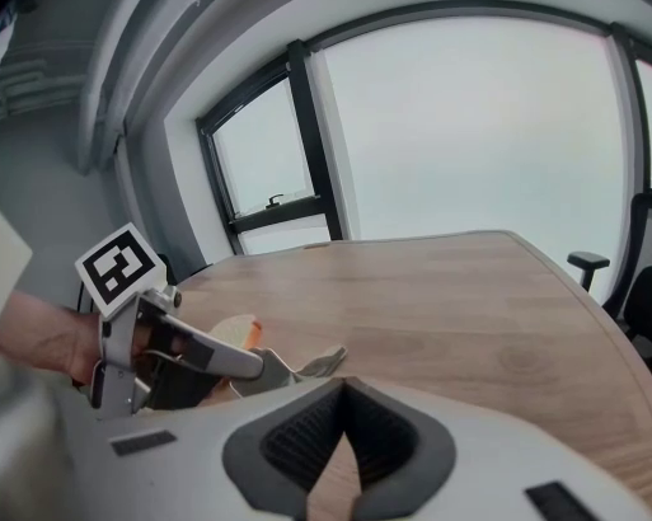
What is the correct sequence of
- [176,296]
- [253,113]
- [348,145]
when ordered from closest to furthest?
1. [176,296]
2. [348,145]
3. [253,113]

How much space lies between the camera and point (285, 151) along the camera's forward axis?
3.495 ft

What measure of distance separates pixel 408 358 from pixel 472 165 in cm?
92.2

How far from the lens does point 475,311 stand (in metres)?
0.213

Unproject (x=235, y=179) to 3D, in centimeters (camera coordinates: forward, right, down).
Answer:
(130.8, -65.7, -59.4)

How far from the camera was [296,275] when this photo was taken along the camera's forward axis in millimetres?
518

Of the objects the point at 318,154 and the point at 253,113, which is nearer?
the point at 318,154

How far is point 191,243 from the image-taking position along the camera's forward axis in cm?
125.0

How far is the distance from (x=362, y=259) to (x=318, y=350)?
317 millimetres

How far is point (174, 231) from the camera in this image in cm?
131.8

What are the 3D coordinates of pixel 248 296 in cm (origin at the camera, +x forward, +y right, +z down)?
(45.9, -19.5, 8.8)

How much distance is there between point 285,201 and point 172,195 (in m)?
0.838

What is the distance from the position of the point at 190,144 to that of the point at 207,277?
1.089 meters

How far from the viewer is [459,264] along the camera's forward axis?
34.9cm

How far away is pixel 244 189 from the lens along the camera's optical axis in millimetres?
1309

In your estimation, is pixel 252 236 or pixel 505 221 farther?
pixel 252 236

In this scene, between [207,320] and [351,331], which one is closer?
[351,331]

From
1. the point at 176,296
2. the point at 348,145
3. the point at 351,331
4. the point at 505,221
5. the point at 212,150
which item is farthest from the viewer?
the point at 212,150

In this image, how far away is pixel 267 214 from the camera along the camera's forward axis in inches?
48.36

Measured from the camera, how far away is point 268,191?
122.5 cm

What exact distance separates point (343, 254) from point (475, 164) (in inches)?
29.15

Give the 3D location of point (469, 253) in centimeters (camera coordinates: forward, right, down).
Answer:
(38.6, 33.8, -2.3)

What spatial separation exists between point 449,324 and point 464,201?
32.08 inches
